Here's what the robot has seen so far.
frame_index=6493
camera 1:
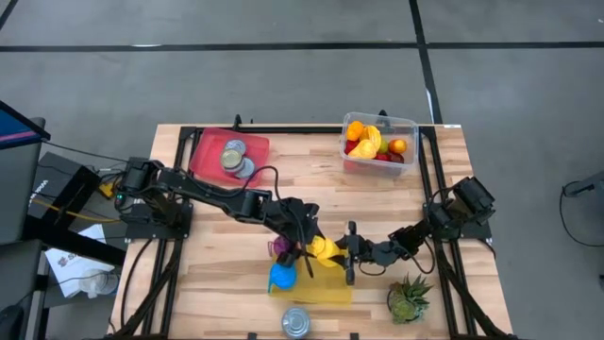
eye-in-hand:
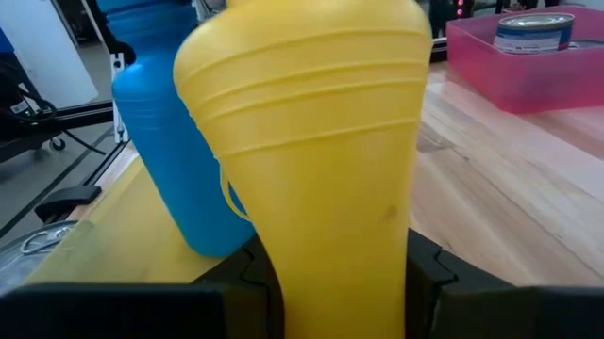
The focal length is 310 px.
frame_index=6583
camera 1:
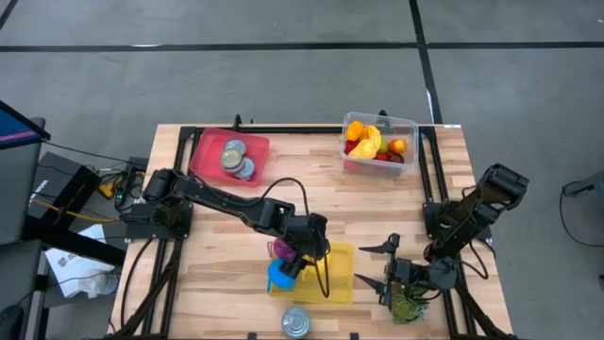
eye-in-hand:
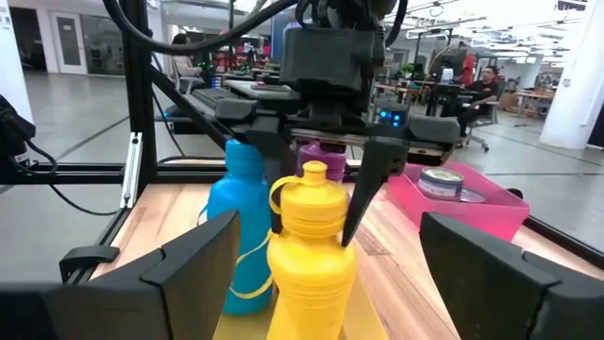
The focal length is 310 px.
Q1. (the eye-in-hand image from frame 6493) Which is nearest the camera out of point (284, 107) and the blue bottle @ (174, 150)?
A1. point (284, 107)

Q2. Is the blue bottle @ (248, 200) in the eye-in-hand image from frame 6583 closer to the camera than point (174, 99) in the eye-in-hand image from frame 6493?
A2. no

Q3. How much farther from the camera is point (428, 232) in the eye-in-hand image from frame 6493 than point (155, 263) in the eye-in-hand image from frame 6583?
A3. 15.4 cm

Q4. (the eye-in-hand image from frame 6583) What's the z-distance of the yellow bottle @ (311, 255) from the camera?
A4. 21.0 cm

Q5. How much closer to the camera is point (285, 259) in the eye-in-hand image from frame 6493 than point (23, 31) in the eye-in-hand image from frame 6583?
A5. 460.5 cm

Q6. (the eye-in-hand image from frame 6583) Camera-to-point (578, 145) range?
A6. 506.7 cm

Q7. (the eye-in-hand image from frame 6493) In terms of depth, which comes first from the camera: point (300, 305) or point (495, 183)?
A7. point (300, 305)

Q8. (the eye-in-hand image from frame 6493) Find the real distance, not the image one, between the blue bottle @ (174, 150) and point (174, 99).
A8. 3.2 cm

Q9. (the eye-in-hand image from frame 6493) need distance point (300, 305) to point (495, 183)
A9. 24.7 cm

